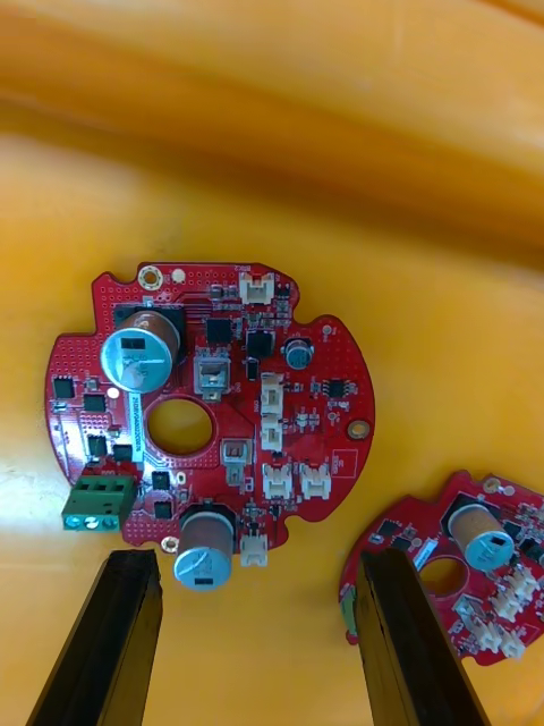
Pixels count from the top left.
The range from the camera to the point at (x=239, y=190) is 11.1 centimeters.
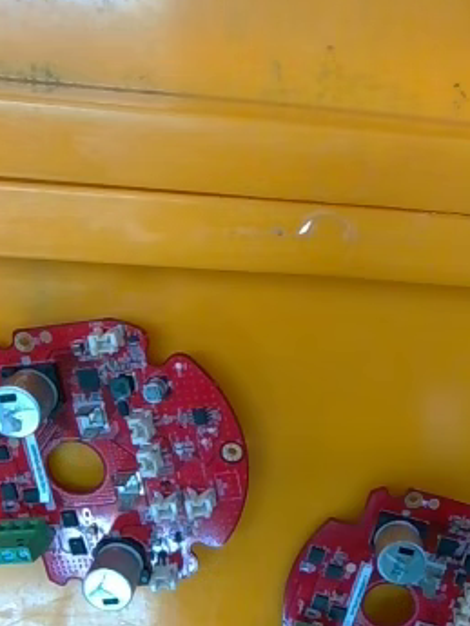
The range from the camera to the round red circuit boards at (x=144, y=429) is 21.1 centimeters.
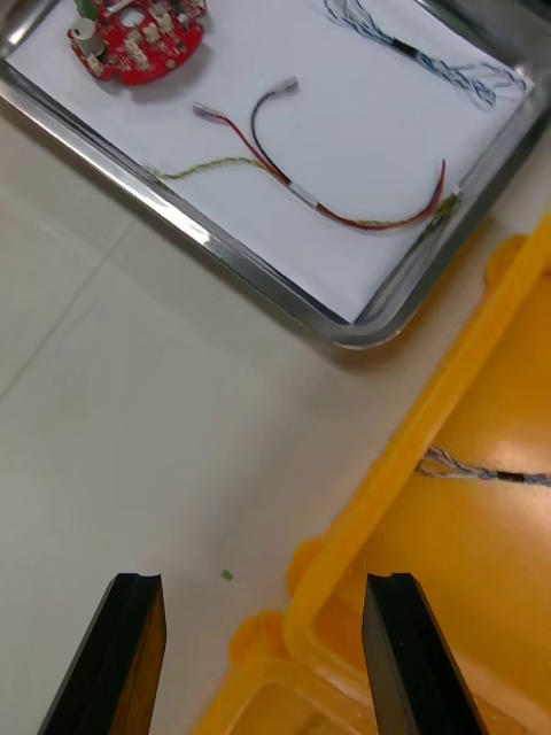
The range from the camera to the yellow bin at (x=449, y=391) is 24.1 centimeters.
